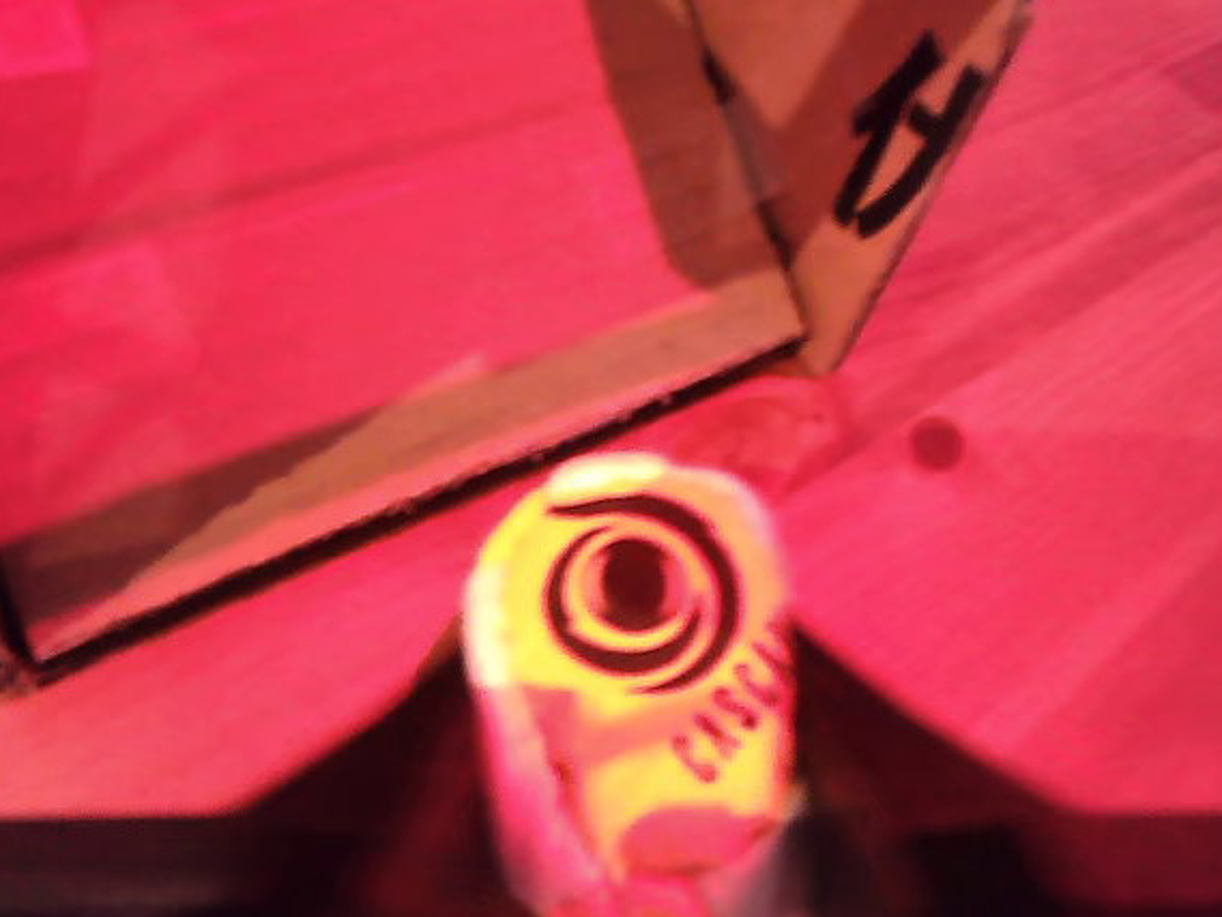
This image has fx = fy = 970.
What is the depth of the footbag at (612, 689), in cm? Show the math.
Real size ≈ 3.2 cm
Endpoints: (474, 696), (793, 680)
Size in the image = √((793 - 474)² + (696 - 680)²) = 319 px
Distance from the camera = focal length × real size / size in the image = 970 × 3.2 / 319 = 9.7 cm
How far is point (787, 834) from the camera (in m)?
0.093
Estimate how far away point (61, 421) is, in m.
0.134
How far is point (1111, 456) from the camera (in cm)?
18.4
